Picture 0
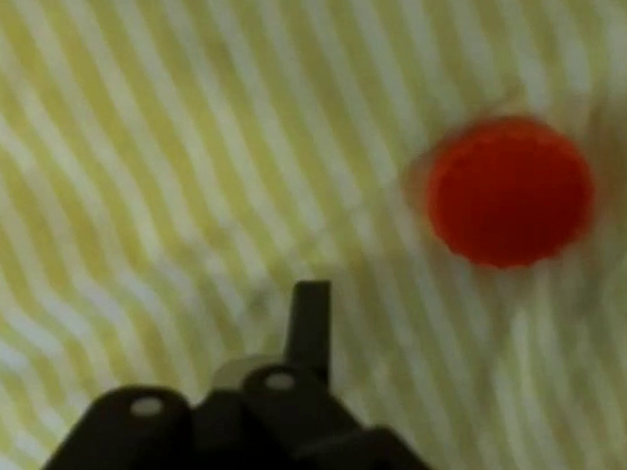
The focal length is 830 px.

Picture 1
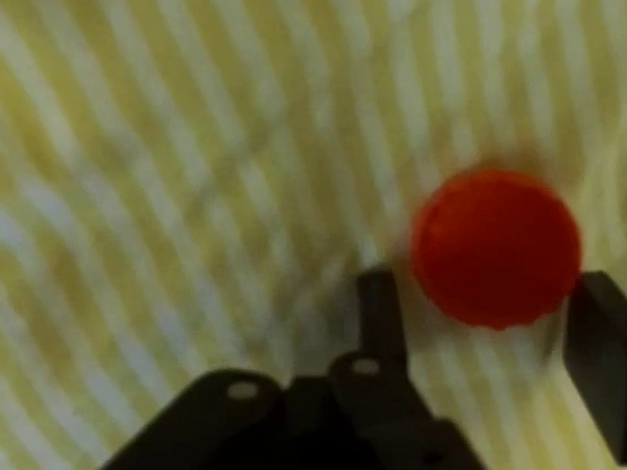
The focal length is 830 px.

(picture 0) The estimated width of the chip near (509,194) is three centimetres.
